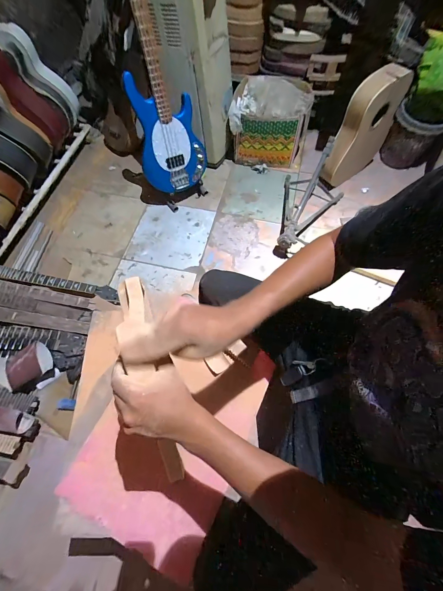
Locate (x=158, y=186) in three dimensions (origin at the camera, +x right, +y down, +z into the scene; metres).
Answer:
(-0.323, -0.559, 1.344)

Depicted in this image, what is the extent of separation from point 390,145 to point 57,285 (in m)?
1.833

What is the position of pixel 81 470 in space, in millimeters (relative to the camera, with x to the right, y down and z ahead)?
(-310, 389, 580)

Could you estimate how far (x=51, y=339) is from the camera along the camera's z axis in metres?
1.064

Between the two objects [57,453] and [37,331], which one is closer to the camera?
[57,453]

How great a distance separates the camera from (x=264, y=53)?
140.0 centimetres

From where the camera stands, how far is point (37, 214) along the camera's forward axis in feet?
4.608

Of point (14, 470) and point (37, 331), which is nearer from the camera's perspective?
point (14, 470)

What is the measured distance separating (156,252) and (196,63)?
0.830 m

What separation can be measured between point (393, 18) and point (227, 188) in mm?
1127

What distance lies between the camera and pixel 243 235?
1352 mm

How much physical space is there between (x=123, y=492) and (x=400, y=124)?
188.3 centimetres

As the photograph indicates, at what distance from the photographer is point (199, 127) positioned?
1.299m

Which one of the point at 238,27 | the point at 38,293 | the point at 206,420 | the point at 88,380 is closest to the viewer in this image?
the point at 206,420

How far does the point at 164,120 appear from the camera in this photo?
1148 millimetres

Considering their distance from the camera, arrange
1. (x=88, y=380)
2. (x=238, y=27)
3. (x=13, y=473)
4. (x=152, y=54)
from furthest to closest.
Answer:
(x=238, y=27) > (x=152, y=54) > (x=13, y=473) > (x=88, y=380)

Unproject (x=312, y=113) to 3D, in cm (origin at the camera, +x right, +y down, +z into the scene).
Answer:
(52.6, -104.8, 150.5)

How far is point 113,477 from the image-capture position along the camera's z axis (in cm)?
57.7

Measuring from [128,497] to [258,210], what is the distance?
128.7 cm

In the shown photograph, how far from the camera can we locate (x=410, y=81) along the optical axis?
3.743 ft

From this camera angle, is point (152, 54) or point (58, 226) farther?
point (58, 226)

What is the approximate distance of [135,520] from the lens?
0.545 m

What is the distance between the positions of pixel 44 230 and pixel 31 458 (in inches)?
41.78
